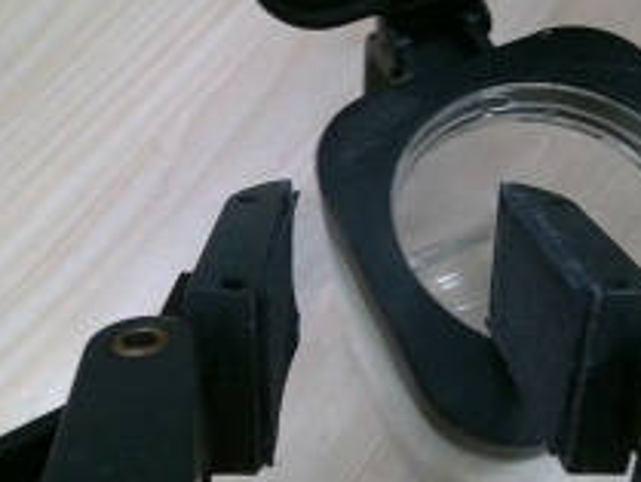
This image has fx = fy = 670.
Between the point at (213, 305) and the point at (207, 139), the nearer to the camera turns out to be the point at (213, 305).
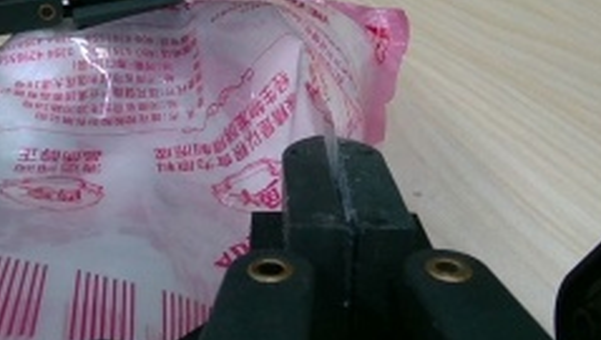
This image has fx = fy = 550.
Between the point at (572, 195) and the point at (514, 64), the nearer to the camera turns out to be the point at (572, 195).
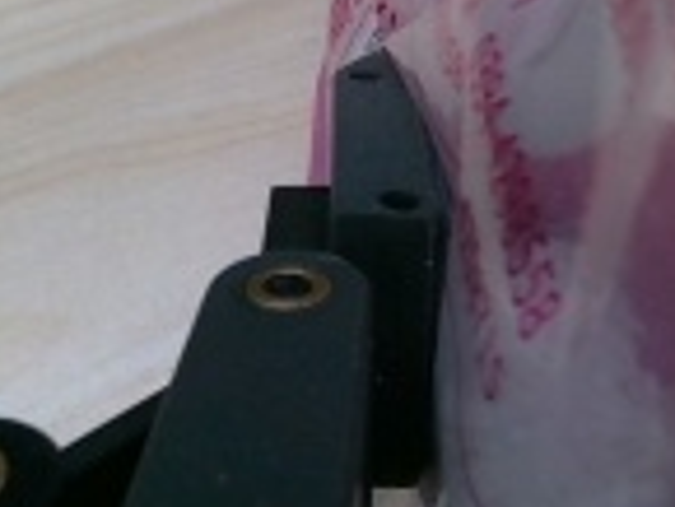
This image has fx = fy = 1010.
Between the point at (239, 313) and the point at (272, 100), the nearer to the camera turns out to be the point at (239, 313).
